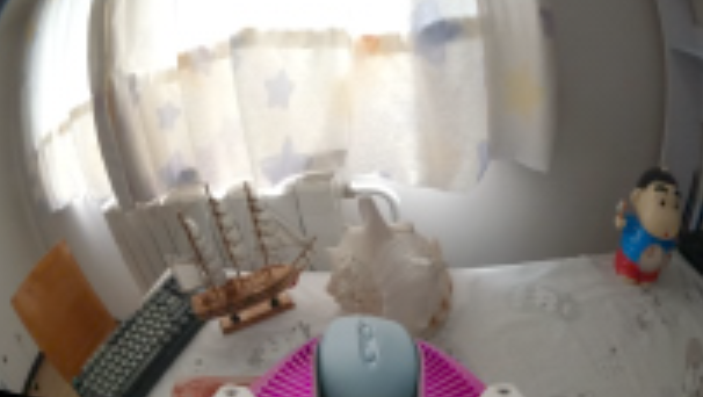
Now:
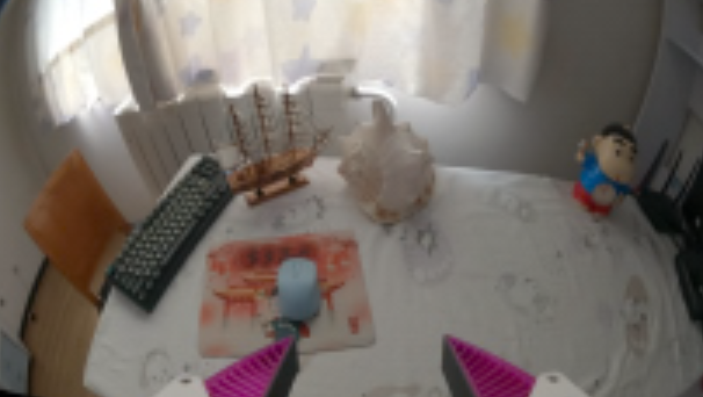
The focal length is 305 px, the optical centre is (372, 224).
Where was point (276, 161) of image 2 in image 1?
[249, 281]
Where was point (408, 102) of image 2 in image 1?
[411, 196]
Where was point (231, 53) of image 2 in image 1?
[208, 151]
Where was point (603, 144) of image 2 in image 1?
[644, 198]
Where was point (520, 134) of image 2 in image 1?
[543, 211]
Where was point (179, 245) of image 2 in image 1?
[141, 373]
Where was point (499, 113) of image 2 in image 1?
[517, 191]
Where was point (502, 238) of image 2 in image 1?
[545, 350]
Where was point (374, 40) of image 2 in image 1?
[362, 123]
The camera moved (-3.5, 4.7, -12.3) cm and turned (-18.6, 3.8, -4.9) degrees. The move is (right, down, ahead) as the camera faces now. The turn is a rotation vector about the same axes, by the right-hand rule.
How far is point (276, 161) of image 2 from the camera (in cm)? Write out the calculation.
Same point in image 1: (249, 281)
Lens distortion: too large to triangulate
Depth by eye ≈ 53.5 cm
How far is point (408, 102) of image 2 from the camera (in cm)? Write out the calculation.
Same point in image 1: (411, 196)
Lens distortion: too large to triangulate
Depth by eye ≈ 79.4 cm
